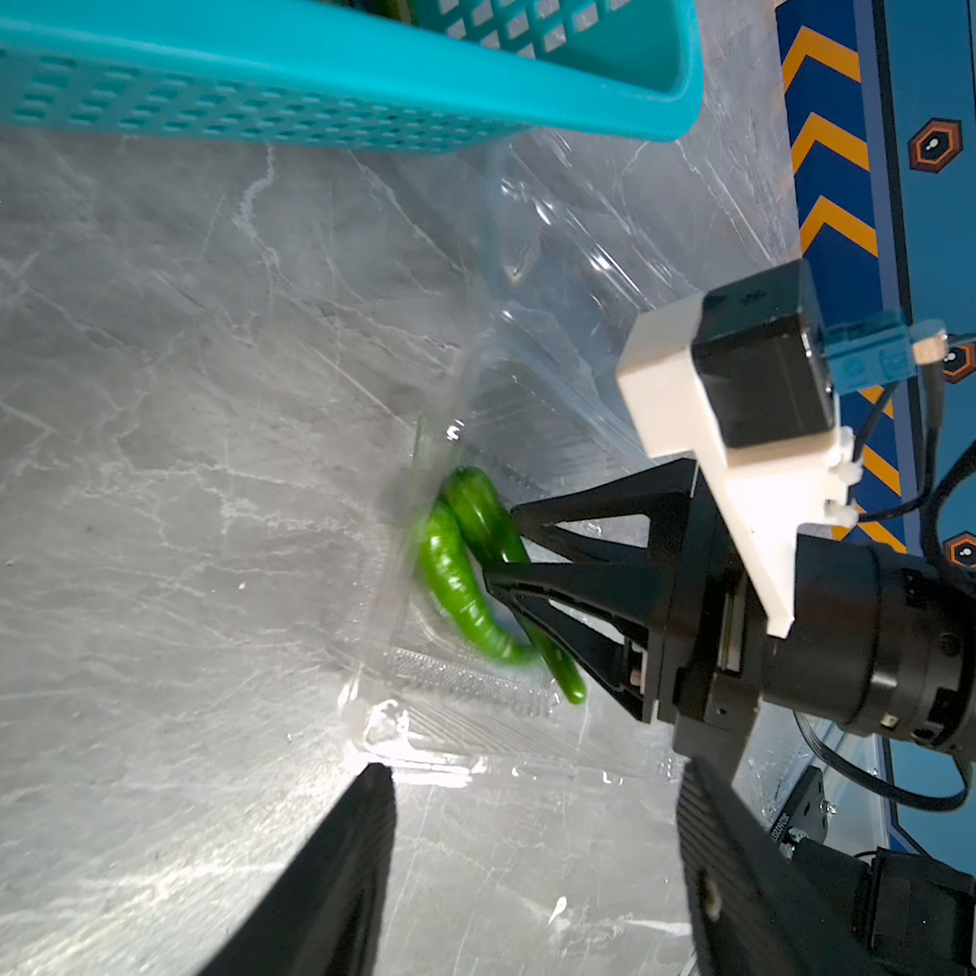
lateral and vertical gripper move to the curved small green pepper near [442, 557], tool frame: 4.1 centimeters to the left, then 3.7 centimeters down
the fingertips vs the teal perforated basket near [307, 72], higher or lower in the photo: lower
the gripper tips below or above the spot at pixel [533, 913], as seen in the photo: above
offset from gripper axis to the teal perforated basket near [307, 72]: 3.9 centimeters to the left, then 10.4 centimeters up
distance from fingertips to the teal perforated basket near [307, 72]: 12.1 centimeters
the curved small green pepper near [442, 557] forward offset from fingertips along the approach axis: 12.1 centimeters
